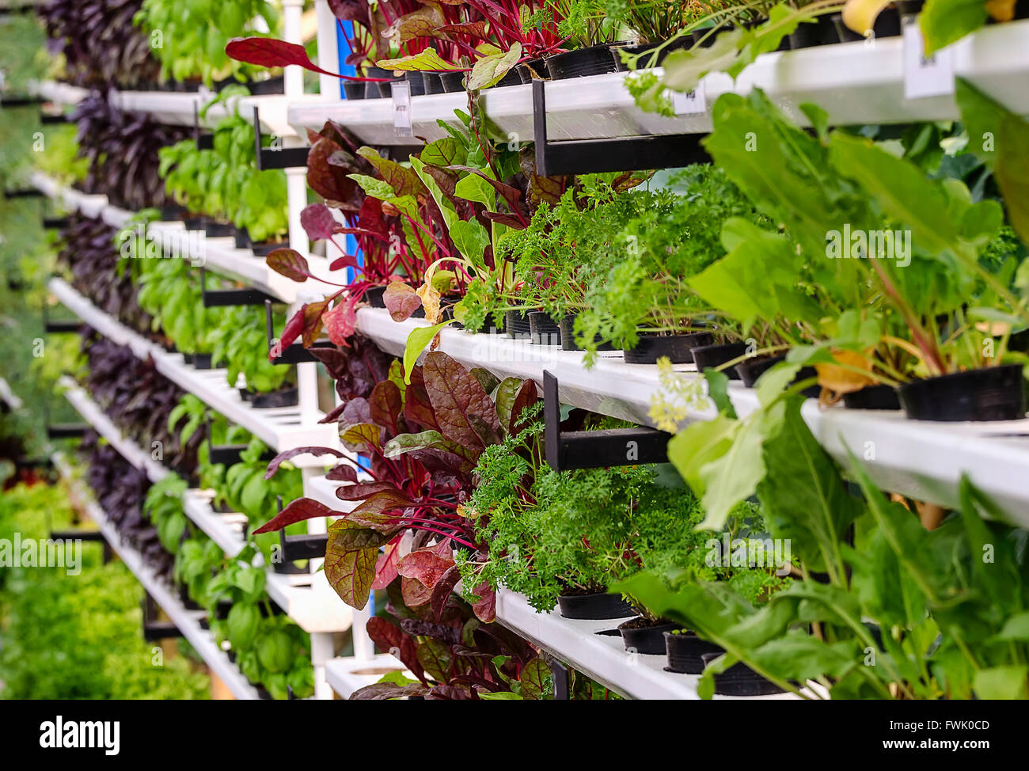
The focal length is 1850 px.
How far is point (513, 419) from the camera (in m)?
1.65
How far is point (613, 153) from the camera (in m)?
1.50
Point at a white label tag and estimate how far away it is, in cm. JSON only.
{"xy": [924, 66], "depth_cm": 124.2}
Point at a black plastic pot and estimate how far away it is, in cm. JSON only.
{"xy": [666, 348], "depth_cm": 148.9}
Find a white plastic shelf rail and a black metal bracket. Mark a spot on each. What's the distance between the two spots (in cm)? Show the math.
White plastic shelf rail: pixel (208, 385), depth ~ 270.4 cm
Black metal bracket: pixel (608, 148), depth ~ 150.1 cm
Offset across the image ~ 55.8 cm
Depth offset = 270.4 - 150.1 = 120.3 cm
Total distance = sqrt(offset across the image**2 + depth offset**2) = sqrt(55.8**2 + 120.3**2) = 132.6 cm
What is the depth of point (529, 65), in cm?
167.2
